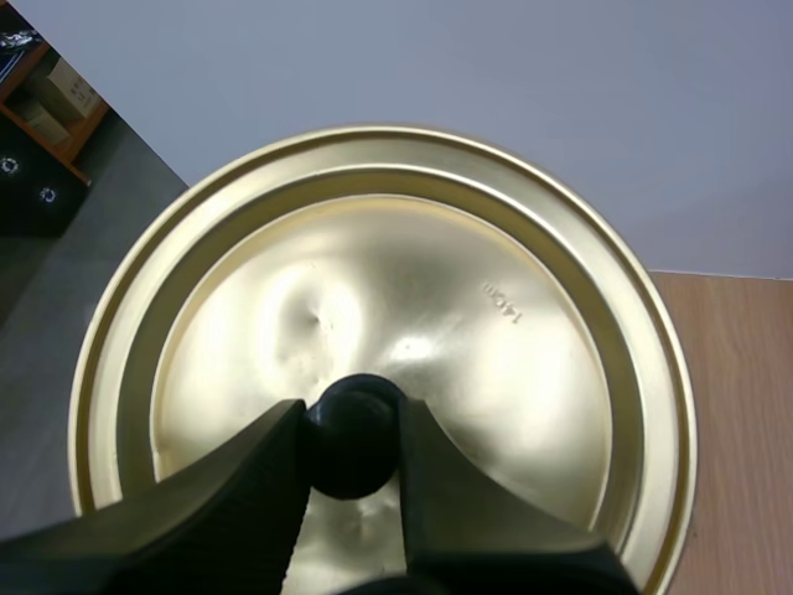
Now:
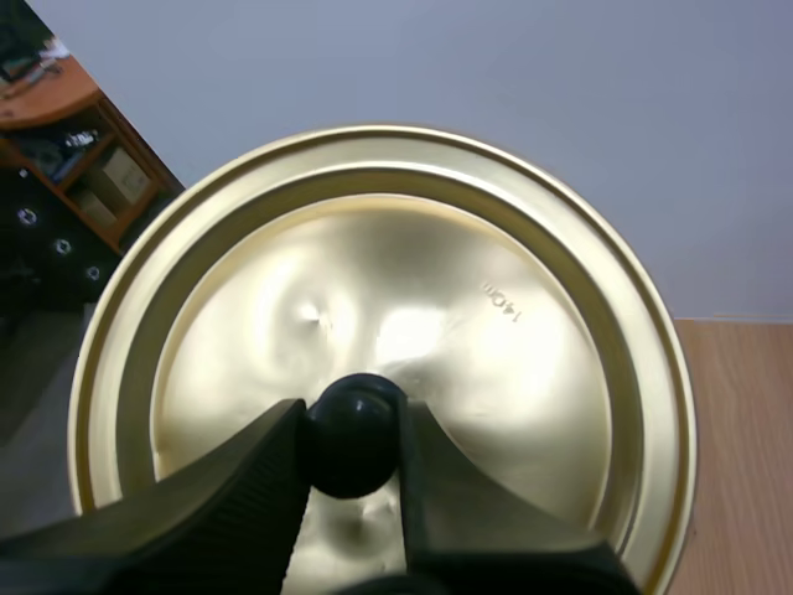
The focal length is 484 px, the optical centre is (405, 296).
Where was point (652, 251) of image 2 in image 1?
[664, 197]
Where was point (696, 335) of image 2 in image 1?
[700, 291]
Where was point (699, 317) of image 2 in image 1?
[702, 273]
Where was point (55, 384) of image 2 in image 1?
[17, 313]
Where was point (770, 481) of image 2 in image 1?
[766, 456]
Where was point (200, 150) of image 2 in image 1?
[118, 57]
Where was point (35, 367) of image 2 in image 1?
out of view
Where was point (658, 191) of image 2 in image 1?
[683, 126]
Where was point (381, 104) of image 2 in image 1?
out of view
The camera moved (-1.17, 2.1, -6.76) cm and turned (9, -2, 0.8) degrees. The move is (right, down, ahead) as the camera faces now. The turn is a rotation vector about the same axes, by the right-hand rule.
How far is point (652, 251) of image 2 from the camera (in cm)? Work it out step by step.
Match in image 1: (664, 197)
Lens distortion: small
With the camera's turn undone = (664, 197) rotated by (-9, 2, -0.8) degrees = (680, 270)
Disparity in x = 680 - 652 = 28 px
Pixels from centre = 680 - 405 = 275 px
Depth = (focal length * move right - pixels from centre * move ahead) / disparity = (484 * (-1.17) - 275 * (-6.76)) / 28 = (-566.28 - (-1859)) / 28 = 1292.72 / 28 = 46.2 cm
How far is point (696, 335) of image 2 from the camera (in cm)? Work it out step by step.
Match in image 1: (700, 291)
Lens distortion: small
With the camera's turn undone = (700, 291) rotated by (-9, 2, -0.8) degrees = (727, 364)
Disparity in x = 727 - 696 = 31 px
Pixels from centre = 727 - 405 = 322 px
Depth = (focal length * move right - pixels from centre * move ahead) / disparity = (484 * (-1.17) - 322 * (-6.76)) / 31 = (-566.28 - (-2176.72)) / 31 = 1610.44 / 31 = 51.9 cm
